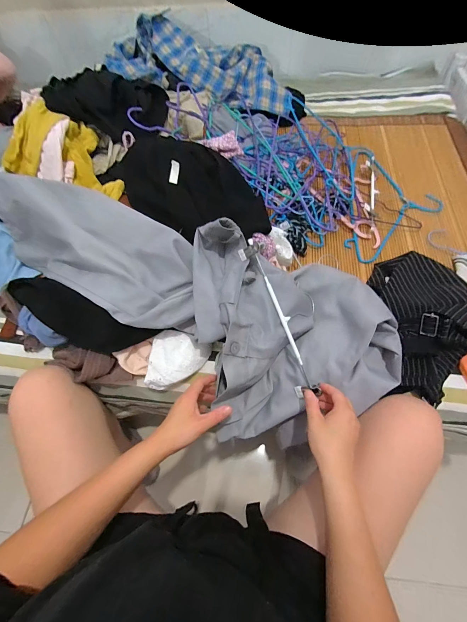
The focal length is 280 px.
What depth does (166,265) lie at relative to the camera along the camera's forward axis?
0.525 meters

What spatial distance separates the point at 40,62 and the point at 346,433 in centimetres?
165.6

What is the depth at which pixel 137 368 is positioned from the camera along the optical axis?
56.1cm

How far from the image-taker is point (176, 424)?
0.425 m

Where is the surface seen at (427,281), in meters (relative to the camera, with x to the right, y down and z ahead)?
(0.371, -0.056, 0.537)

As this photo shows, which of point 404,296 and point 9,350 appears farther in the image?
point 9,350

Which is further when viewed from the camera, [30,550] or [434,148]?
[434,148]

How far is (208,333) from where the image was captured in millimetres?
493

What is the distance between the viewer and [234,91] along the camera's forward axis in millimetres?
880

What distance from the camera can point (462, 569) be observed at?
1083 mm

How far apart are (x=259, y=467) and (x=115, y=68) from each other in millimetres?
1342

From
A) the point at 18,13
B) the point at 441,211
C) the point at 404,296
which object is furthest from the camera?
the point at 18,13

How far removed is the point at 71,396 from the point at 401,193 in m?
0.927

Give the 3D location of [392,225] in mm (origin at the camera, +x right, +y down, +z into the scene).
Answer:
(395, -212, 699)

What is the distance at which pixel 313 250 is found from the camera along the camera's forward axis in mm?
679

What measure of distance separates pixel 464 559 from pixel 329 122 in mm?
1678

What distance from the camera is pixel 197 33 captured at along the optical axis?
1.073 m

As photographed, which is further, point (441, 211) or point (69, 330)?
point (441, 211)

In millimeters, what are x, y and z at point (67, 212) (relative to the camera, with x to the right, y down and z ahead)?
(-320, -189, 541)

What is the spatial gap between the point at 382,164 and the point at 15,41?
143.5cm

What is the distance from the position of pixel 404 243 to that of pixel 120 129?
713mm

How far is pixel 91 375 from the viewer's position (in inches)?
21.28

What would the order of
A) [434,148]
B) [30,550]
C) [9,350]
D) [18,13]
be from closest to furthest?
[30,550], [9,350], [434,148], [18,13]
